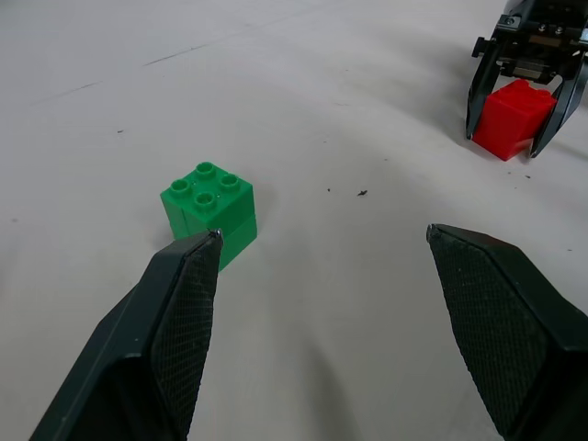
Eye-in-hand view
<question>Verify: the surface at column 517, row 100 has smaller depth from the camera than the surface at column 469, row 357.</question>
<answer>no</answer>
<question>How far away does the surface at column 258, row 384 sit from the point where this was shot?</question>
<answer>14.0 cm</answer>
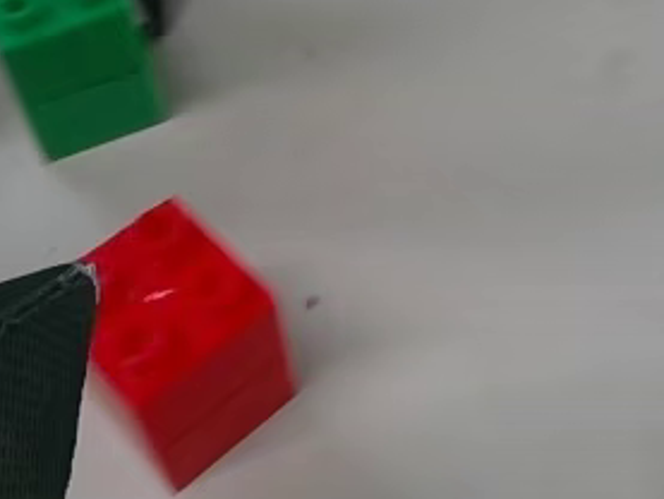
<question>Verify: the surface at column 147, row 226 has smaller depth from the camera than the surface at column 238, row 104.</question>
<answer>yes</answer>
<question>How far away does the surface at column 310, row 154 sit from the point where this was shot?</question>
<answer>21.5 cm</answer>
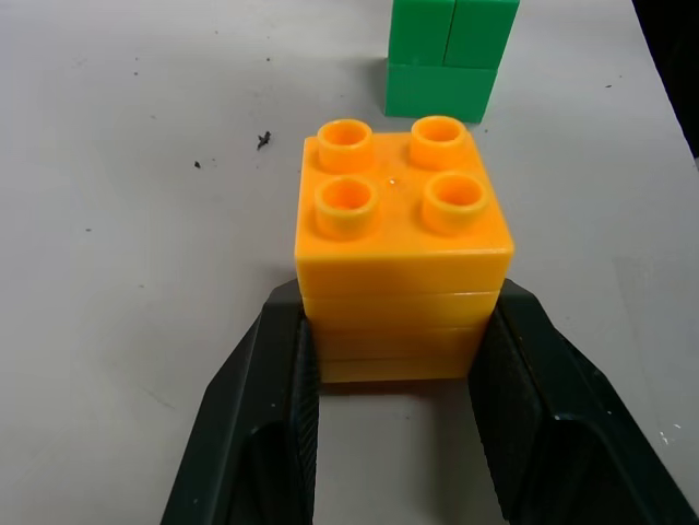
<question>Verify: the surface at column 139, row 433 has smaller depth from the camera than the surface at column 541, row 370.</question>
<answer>no</answer>
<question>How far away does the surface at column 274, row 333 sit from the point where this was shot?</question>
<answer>7.2 cm</answer>
